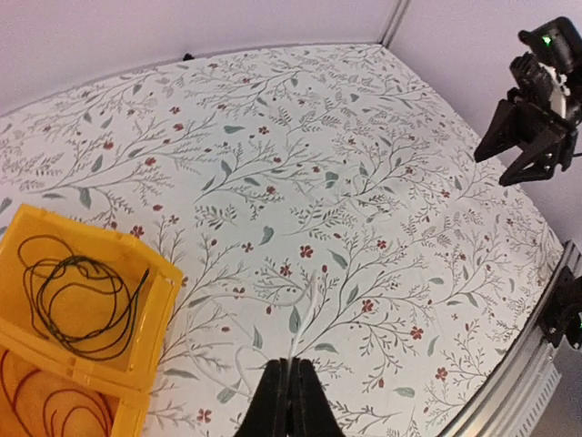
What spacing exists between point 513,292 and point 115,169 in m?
0.616

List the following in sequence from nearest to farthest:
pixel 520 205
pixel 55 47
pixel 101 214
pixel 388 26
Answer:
pixel 101 214, pixel 55 47, pixel 520 205, pixel 388 26

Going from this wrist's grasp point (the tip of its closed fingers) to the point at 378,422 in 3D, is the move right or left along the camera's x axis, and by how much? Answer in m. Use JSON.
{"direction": "right", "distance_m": 0.095}

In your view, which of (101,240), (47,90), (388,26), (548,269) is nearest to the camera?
(101,240)

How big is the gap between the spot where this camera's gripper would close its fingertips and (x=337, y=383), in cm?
23.4

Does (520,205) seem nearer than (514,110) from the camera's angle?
No

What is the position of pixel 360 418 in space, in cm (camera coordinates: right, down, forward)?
(7.5, 21.1, 26.8)

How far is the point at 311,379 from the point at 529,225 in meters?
0.640

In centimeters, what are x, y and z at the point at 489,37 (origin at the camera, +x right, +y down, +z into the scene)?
(46.8, -40.9, 53.4)

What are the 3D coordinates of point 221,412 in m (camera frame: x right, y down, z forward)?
(-0.063, 0.188, 0.248)

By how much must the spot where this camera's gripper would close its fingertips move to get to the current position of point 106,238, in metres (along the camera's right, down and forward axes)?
(-0.156, -0.031, 0.142)

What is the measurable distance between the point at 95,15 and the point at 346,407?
0.651 m

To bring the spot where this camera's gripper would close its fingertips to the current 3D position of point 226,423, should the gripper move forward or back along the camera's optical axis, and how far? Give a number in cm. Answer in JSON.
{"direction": "forward", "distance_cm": 14.9}

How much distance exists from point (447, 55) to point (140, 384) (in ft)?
2.882

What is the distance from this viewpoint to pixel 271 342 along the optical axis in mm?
296

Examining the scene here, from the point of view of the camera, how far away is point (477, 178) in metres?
0.522

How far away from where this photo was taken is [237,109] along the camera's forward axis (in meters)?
0.464

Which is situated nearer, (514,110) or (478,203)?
(514,110)

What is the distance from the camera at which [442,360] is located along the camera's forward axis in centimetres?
31.9

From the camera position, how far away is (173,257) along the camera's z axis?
12.61 inches

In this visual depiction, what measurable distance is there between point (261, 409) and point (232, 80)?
20.90 inches

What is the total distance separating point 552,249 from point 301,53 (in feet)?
2.236

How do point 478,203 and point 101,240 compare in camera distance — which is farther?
point 478,203

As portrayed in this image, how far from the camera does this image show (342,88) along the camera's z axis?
0.563 meters

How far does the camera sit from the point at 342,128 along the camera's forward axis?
494 millimetres

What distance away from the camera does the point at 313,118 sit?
0.491 metres

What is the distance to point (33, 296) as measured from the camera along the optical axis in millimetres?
238
